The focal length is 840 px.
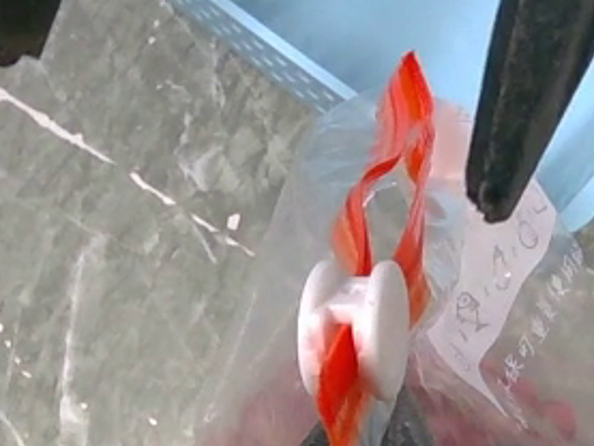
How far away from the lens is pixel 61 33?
50.0 centimetres

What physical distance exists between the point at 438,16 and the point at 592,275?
0.533 ft

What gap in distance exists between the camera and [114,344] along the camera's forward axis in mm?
422

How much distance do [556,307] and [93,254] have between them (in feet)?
0.859

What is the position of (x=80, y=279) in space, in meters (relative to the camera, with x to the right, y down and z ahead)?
(-0.107, 0.029, 0.439)

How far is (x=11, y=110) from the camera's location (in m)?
0.487

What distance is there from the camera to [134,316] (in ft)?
1.395

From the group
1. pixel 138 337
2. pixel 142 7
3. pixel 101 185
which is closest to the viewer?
pixel 138 337

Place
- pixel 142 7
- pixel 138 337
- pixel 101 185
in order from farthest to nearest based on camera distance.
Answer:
pixel 142 7, pixel 101 185, pixel 138 337

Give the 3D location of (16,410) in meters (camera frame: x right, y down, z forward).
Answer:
(-0.134, 0.091, 0.420)

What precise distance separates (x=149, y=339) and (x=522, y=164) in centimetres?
35.3

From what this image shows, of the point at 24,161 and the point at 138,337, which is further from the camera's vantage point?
the point at 24,161

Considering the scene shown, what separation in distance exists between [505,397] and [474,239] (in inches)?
1.84

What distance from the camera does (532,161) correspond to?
0.085 metres

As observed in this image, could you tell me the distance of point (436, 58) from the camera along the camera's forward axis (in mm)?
439

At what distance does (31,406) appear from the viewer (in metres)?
0.419

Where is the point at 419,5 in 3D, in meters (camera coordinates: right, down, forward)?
(0.066, -0.115, 0.453)

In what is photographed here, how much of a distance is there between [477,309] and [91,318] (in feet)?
0.817

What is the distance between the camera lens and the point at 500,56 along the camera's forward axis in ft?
0.256

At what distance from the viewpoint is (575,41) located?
2.98 inches

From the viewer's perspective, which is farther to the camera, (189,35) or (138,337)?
(189,35)

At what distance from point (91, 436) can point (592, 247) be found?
0.255 m
